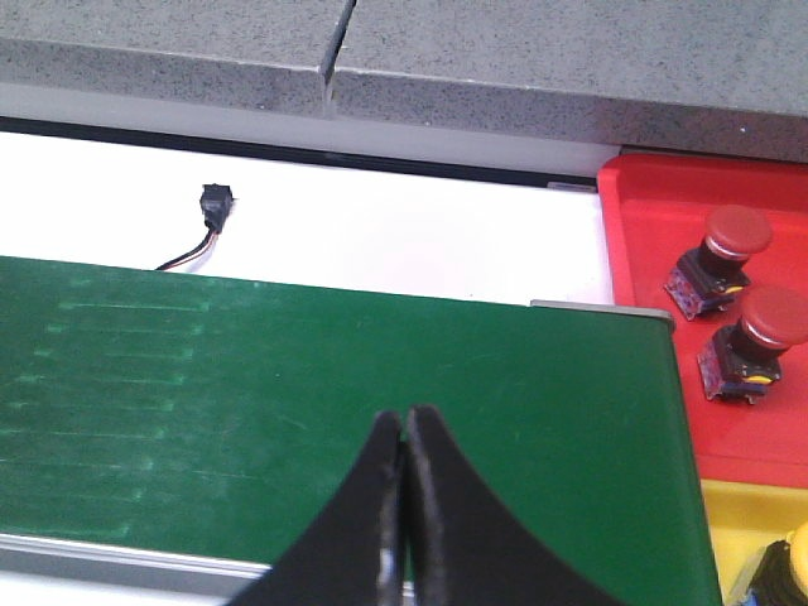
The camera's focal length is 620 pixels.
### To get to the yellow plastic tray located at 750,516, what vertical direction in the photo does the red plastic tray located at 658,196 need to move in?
down

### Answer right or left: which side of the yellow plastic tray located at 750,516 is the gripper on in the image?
left

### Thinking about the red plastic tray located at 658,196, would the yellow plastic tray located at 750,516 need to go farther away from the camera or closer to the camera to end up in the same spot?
farther

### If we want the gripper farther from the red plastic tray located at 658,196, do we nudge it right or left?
left

